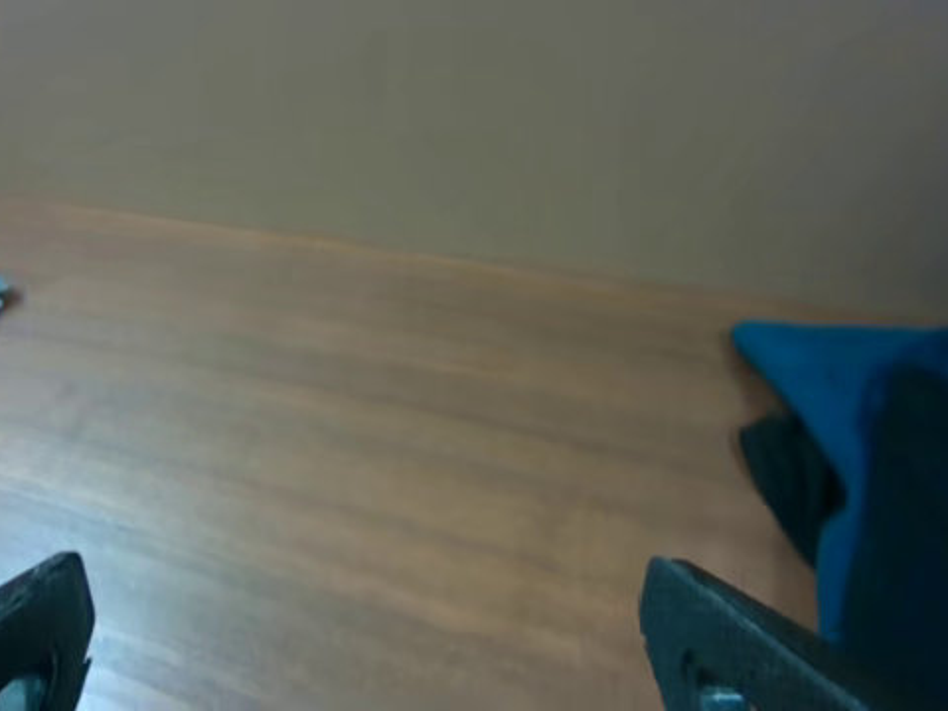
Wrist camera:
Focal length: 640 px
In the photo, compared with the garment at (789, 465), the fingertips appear lower.
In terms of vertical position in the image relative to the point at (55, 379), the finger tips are further down.
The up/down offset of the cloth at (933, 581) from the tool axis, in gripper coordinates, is 16 cm down.
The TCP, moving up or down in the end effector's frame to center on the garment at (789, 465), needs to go 16 cm down.
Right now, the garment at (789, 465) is 40 cm from the gripper tips.
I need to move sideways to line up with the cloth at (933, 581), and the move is 27 cm to the right.
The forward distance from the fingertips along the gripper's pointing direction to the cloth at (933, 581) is 17 cm.
